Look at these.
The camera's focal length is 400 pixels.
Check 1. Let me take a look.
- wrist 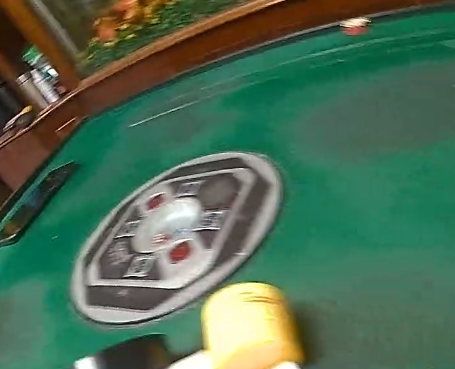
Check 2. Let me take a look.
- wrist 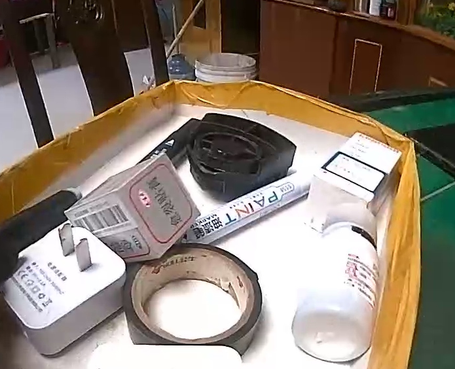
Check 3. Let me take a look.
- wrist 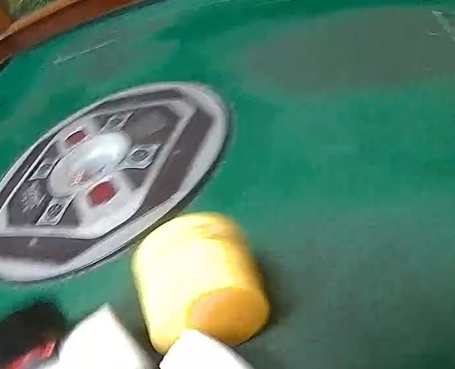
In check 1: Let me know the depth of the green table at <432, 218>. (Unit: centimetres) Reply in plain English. 21 cm from the camera.
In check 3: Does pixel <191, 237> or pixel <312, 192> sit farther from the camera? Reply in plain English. Pixel <312, 192> sits farther back.
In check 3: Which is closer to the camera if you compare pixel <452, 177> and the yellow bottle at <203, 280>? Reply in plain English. The yellow bottle at <203, 280>, I think.
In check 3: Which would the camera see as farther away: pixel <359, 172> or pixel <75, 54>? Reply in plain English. Pixel <75, 54>, I'd say.
